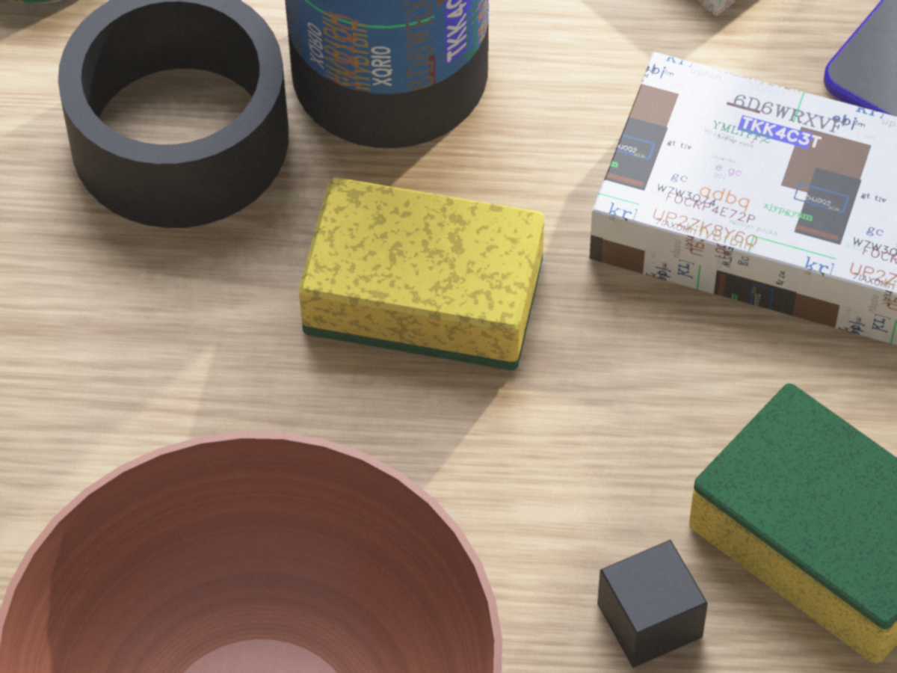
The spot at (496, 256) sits 1.21 metres from the camera.
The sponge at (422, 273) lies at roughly 1.21 metres from the camera.
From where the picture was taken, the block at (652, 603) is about 1.13 metres away.
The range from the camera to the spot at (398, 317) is 1.21 metres.
